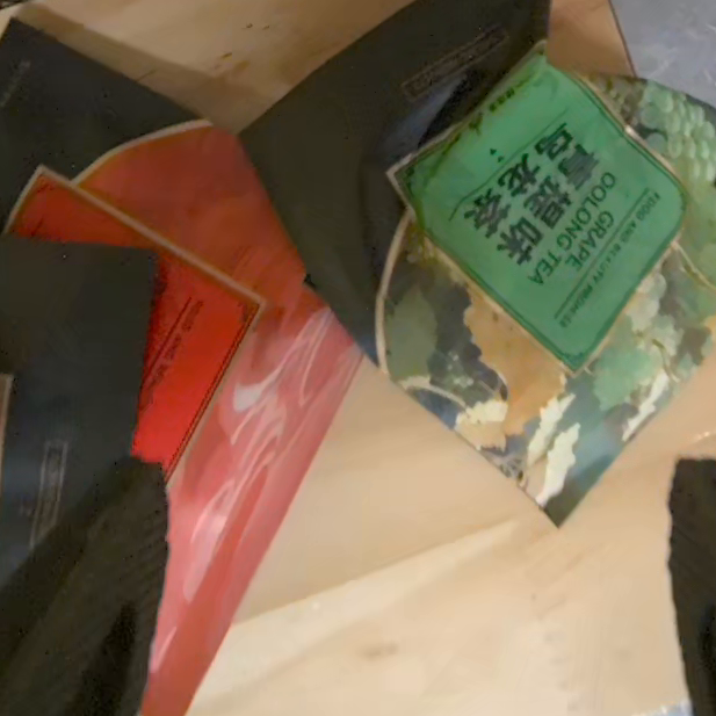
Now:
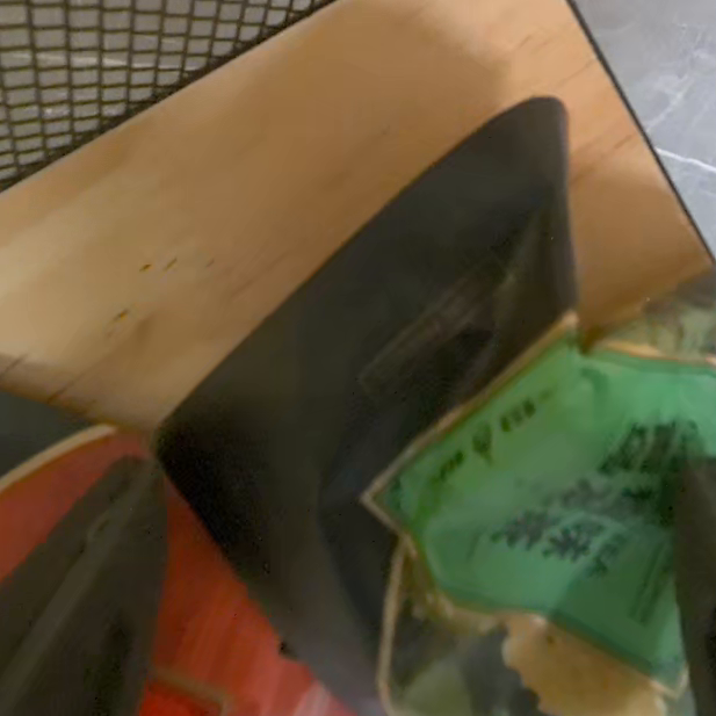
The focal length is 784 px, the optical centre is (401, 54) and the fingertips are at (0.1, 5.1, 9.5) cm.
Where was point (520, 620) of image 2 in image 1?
[479, 295]
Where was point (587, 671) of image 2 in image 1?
[517, 344]
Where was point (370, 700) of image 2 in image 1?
[367, 312]
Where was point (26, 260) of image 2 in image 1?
[169, 5]
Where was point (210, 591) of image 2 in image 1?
[263, 237]
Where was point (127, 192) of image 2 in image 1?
out of view
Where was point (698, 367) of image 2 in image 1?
[618, 122]
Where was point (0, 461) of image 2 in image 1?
[132, 130]
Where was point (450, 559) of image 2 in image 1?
[438, 215]
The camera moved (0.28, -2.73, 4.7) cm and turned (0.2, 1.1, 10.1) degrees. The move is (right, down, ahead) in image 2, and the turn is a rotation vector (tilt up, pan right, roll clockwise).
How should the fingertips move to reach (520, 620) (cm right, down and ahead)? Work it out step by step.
In image 1: (479, 295)
Lens distortion: small
Without the rotation = (479, 295) rotated by (-0.2, -1.1, -10.1) degrees = (505, 281)
Shift in y = 281 − 620 = -339 px
Pixels from centre = 281 − 54 = 227 px
Depth = (focal length × move down − pixels from centre × move ahead) / shift = (784 × (-2.73) − 227 × 4.7) / (-339) = (-2140.32 − 1066.9) / (-339) = -3207.22 / (-339) = 9.5 cm
Right of the camera ≈ 1.4 cm
Down from the camera ≈ 6.4 cm
Offset = (right, down, depth) − fingertips = (1.4, 6.4, 9.5) − (0.1, 5.1, 9.5) = (1.3, 1.3, 0.0) cm
Would closing now pinch that exact spot? maybe
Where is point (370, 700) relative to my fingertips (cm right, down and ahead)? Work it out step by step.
In image 1: (367, 312)
Lens distortion: small
Without the rotation = (367, 312) rotated by (-0.2, -1.1, -10.1) degrees = (398, 318)
Shift in y = 318 − 700 = -382 px
Pixels from centre = 318 − 54 = 264 px
Depth = (focal length × move down − pixels from centre × move ahead) / shift = (784 × (-2.73) − 264 × 4.7) / (-382) = (-2140.32 − 1240.8) / (-382) = -3381.12 / (-382) = 8.9 cm
Right of the camera ≈ -0.4 cm
Down from the camera ≈ 6.8 cm
Offset = (right, down, depth) − fingertips = (-0.4, 6.8, 8.9) − (0.1, 5.1, 9.5) = (-0.5, 1.7, -0.6) cm
Would closing now pinch that exact spot? maybe
